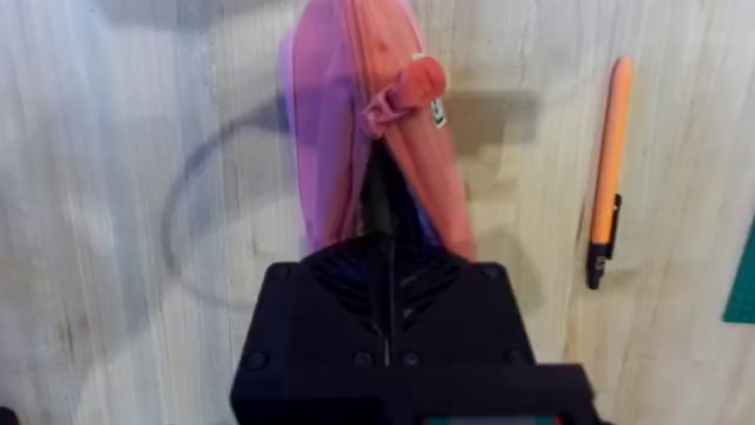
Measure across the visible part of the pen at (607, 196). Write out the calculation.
Actual span ≈ 14.4 cm
Opposite edges: (595, 288), (626, 58)
Span in pixels = √((626 - 595)² + (288 - 58)²) = 232 px
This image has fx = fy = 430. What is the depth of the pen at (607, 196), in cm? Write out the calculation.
Depth = focal length · actual span / span in pixels = 430 · 14.4 / 232 = 26.7 cm
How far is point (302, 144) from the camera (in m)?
0.237
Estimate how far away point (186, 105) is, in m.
0.251
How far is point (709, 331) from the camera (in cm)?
30.8
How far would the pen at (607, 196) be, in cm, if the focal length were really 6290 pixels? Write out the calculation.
Depth = focal length · actual span / span in pixels = 6290 · 14.4 / 232 = 390.4 cm
